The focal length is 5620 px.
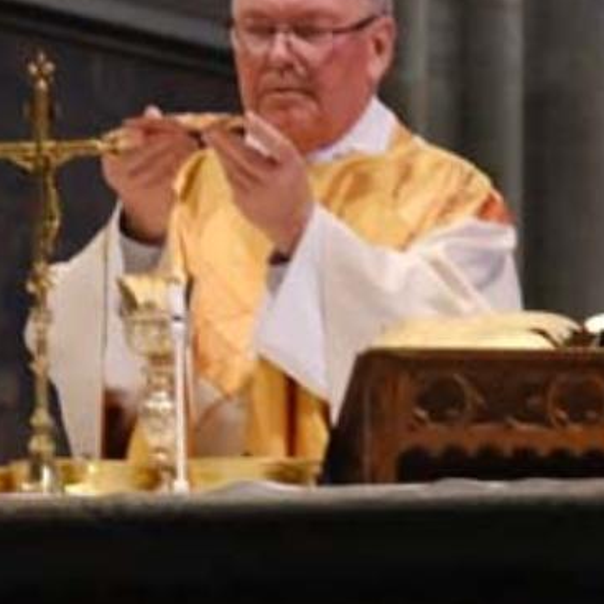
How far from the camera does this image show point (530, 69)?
18.2 m

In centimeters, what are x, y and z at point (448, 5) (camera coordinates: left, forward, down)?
(-47, 1794, -94)

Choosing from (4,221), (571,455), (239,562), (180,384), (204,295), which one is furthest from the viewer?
(4,221)

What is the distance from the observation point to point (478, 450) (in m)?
4.75

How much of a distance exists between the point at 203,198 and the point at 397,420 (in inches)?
122

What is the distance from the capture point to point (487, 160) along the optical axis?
58.3 ft

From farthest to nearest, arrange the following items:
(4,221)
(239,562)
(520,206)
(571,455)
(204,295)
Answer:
1. (520,206)
2. (4,221)
3. (204,295)
4. (571,455)
5. (239,562)

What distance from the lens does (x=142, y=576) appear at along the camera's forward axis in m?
4.04

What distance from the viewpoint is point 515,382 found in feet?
15.5

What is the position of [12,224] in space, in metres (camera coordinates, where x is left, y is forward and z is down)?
(0.78, 15.13, -0.21)

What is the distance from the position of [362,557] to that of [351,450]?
2.64 feet

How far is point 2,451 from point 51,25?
1194mm

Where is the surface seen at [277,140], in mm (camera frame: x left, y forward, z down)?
(30, 6881, -197)

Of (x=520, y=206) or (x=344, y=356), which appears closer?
(x=344, y=356)

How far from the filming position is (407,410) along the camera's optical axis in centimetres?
474

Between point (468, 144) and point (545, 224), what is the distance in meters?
0.43

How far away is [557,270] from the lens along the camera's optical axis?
59.1ft

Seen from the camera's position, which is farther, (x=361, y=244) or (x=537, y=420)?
(x=361, y=244)

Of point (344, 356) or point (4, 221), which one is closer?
point (344, 356)

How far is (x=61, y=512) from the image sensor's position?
3.98 m

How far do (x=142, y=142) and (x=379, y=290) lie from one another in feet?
1.65

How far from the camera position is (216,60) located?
53.8 feet

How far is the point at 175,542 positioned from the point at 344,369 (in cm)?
332
